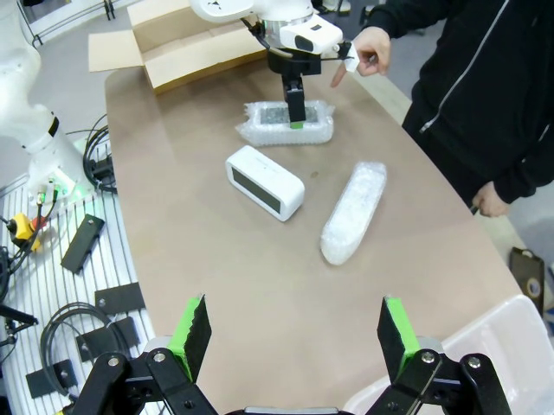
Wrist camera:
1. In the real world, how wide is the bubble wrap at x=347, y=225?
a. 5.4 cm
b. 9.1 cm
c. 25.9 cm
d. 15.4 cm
a
